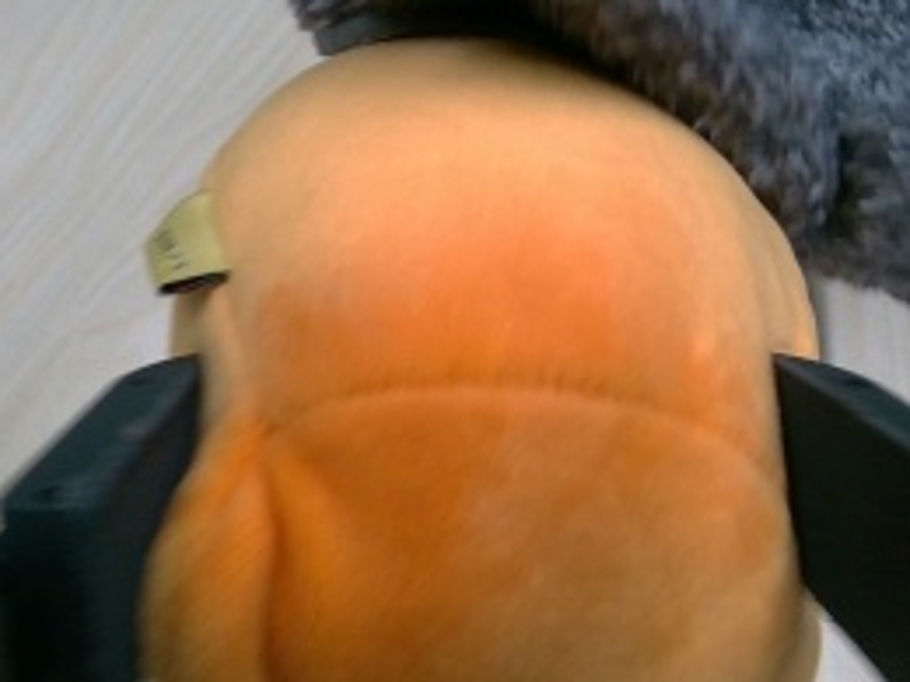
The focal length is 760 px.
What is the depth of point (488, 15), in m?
0.11
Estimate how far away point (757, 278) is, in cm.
8.8
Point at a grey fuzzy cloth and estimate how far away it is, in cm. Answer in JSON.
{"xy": [796, 124], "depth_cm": 11.8}
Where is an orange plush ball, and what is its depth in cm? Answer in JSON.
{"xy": [498, 438], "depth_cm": 7.2}
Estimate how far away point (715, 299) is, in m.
0.08
